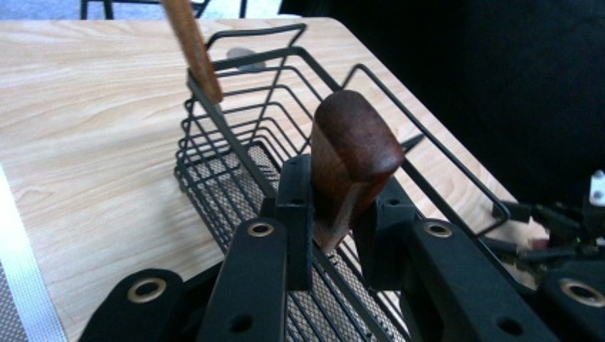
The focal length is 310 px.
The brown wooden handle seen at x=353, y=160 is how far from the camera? 64 millimeters from the camera.
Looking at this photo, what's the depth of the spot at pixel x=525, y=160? 1082 millimeters.
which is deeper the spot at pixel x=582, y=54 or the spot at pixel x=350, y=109 The spot at pixel x=582, y=54.
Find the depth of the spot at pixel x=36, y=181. I'd say 213 millimeters.
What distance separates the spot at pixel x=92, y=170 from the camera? I'd say 232 millimeters.
